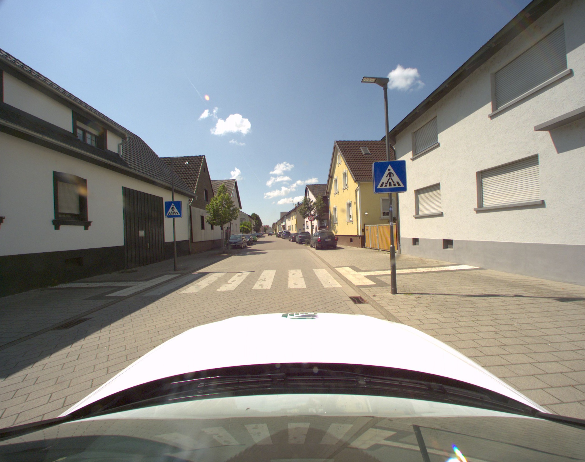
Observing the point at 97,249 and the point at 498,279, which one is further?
the point at 97,249

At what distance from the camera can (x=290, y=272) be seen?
8521 mm

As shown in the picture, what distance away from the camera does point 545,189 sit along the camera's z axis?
5.60 meters

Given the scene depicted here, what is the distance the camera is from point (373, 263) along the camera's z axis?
9556mm

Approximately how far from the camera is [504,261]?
6707mm

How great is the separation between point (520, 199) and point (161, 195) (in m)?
16.9

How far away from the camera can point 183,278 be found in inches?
334

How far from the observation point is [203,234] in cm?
2050

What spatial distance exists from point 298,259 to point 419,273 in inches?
265

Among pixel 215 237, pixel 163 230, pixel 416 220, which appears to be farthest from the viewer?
pixel 215 237

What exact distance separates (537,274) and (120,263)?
15152mm

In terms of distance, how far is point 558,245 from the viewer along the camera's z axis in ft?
17.7

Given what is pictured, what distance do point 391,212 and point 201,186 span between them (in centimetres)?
1733

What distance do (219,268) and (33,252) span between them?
19.3 ft

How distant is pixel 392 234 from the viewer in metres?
13.4

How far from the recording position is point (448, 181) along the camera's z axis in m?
8.79

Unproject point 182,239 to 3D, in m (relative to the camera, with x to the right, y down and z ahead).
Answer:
(-8.52, 0.68, 16.33)

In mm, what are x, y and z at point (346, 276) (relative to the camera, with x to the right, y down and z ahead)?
(1640, 1527, 7176)

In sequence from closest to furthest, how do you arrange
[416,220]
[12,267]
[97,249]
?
[12,267], [97,249], [416,220]

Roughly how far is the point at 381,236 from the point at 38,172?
632 inches

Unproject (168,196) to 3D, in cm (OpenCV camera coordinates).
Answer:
(-859, -221, 1463)

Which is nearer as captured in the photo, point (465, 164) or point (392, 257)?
point (465, 164)

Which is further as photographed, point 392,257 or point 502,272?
point 392,257
